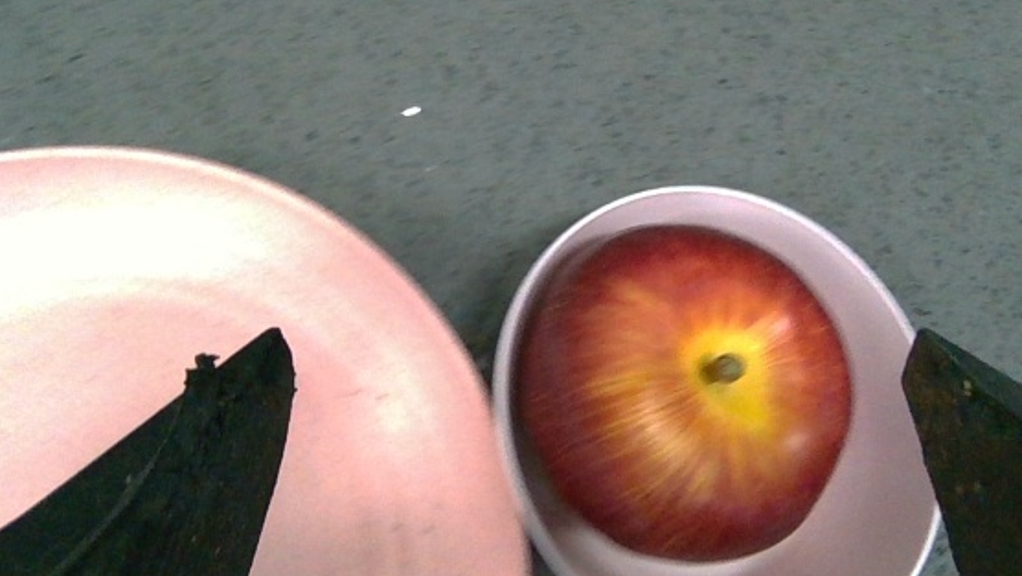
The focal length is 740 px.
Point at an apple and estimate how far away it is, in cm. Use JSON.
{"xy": [684, 378], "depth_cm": 15.8}
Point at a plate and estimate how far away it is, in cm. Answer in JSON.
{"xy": [96, 265], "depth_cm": 20.3}
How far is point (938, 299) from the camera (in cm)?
26.5
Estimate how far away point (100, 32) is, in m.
0.246
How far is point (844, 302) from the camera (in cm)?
20.5
